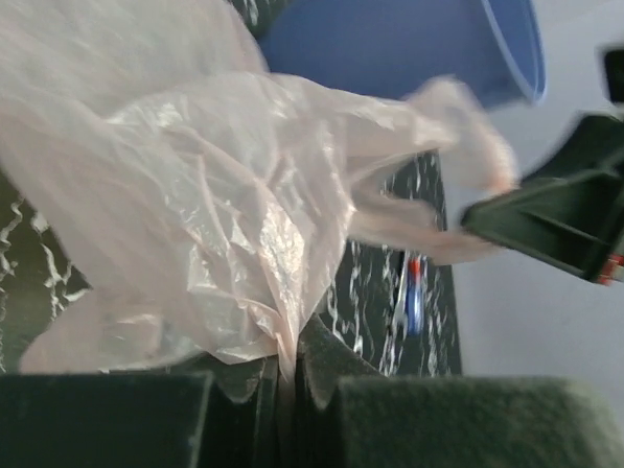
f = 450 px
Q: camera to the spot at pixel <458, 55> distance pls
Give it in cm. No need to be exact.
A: 41 centimetres
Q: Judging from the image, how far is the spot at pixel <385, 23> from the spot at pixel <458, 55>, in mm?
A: 78 millimetres
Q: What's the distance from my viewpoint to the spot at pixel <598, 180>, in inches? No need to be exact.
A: 11 inches
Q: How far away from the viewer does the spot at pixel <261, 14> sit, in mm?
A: 598 millimetres
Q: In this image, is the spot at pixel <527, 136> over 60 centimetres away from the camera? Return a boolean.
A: True
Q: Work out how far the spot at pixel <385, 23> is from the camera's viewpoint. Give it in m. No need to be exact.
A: 0.43 metres
